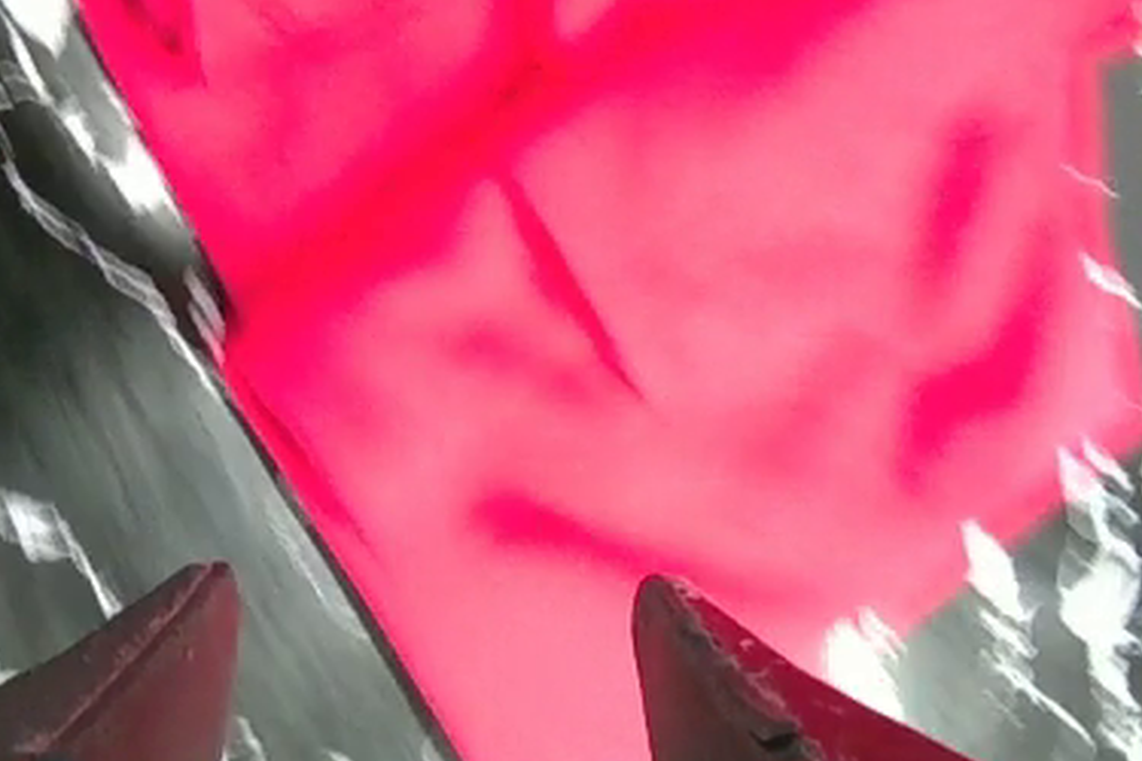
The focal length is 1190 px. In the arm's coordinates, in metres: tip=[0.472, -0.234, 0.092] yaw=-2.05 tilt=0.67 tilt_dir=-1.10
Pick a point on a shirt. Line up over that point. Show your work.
Shirt: at (686, 162)
Going straight down, the gripper lands at: (260, 426)
Error right in the image ≈ 0.077 m
Error up in the image ≈ 0.045 m
Image right, in the arm's axes = (cos(yaw), sin(yaw)) = (cos(-2.05), sin(-2.05)) = (-0.461, -0.887)
Image up, in the arm's axes = (-sin(yaw), cos(yaw)) = (0.887, -0.461)
Move = error right × image right + error up × image up = 0.077 × (-0.461, -0.887) + 0.045 × (0.887, -0.461) = (0.004, -0.089) m
New position = tip + move = (0.472, -0.234) + (0.004, -0.089) = (0.476, -0.323) m
Distance to move = √(0.004² + (-0.089)²) = 0.089 m
Lined up before moving (within 0.02 m)? 0.089 ≥ 0.02, so no
